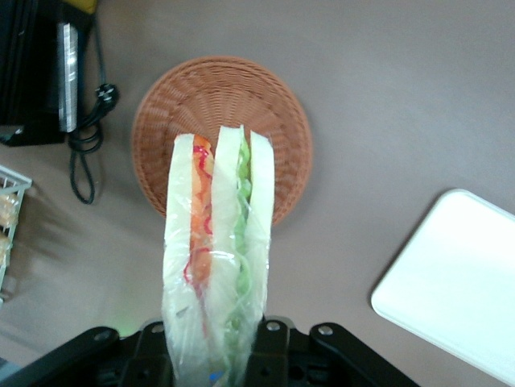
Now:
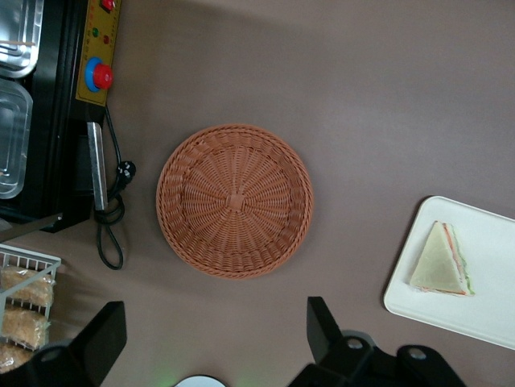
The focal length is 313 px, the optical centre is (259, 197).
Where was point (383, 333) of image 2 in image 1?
[363, 332]
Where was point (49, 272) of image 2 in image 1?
[15, 192]
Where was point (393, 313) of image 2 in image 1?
[379, 314]
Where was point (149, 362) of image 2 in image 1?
[109, 306]
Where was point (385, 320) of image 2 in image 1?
[368, 319]
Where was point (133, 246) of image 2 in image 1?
[108, 182]
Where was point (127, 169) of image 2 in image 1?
[109, 93]
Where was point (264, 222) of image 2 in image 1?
hidden
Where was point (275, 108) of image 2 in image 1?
[289, 49]
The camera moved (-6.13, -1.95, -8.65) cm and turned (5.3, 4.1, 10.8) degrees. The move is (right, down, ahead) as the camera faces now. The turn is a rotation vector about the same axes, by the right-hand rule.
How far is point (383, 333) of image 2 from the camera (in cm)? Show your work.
In image 1: (363, 332)
Lens distortion: small
With the camera's turn undone = (363, 332) rotated by (-5.3, -4.1, -10.8) degrees = (369, 343)
Parallax in x = 369 - 383 = -14 px
Pixels from centre = 369 - 259 = 110 px
Depth = (focal length * move right - pixels from centre * move ahead) / parallax = (313 * (-6.13) - 110 * (-8.65)) / (-14) = (-1918.69 - (-951.5)) / (-14) = -967.19 / (-14) = 69.1 cm
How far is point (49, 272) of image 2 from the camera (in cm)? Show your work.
In image 1: (15, 192)
Lens distortion: small
With the camera's turn undone = (15, 192) rotated by (-5.3, -4.1, -10.8) degrees = (-19, 273)
Parallax in x = -19 - 49 = -68 px
Pixels from centre = -19 - 259 = -278 px
Depth = (focal length * move right - pixels from centre * move ahead) / parallax = (313 * (-6.13) - (-278) * (-8.65)) / (-68) = (-1918.69 - 2404.7) / (-68) = -4323.39 / (-68) = 63.6 cm
